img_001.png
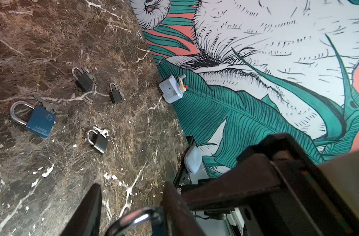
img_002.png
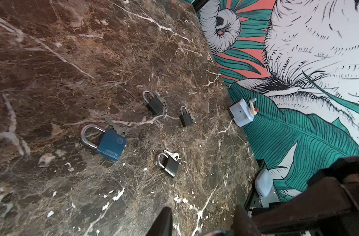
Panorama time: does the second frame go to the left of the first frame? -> Yes
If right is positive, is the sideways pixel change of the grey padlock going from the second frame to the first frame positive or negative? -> Negative
